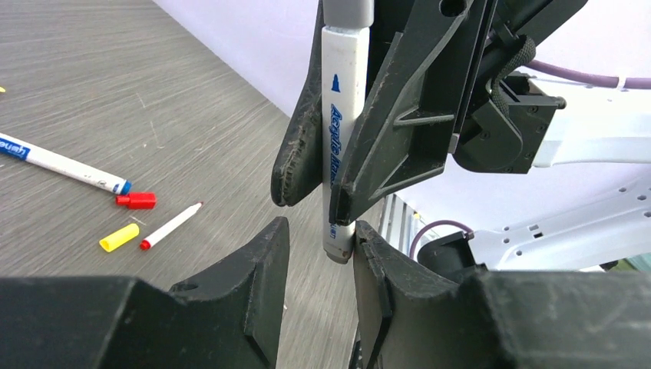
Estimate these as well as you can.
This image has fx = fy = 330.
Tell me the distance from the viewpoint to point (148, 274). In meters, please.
0.291 m or so.

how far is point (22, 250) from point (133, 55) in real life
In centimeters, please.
Best guess: 32.4 cm.

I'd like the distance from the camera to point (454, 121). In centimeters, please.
Its depth is about 13.8 cm.

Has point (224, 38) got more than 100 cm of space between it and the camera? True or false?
False

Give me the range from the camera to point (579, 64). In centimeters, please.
The camera is 50.1 cm from point (579, 64).

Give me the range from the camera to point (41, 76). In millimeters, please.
I'd estimate 349 mm.

